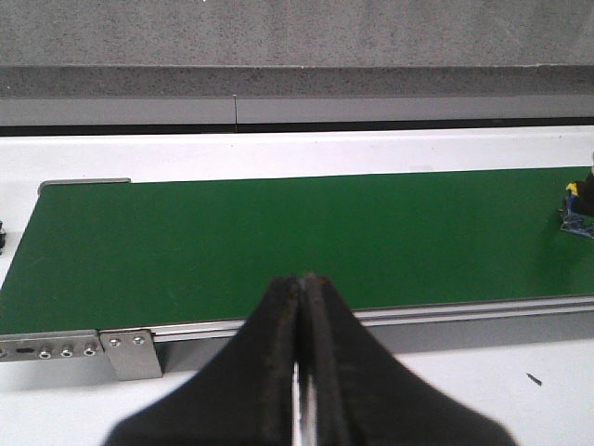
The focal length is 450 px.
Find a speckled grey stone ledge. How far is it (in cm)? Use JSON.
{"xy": [23, 83], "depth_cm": 51.4}
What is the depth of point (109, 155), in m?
0.547
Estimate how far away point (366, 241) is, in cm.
38.3
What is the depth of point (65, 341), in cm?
30.7
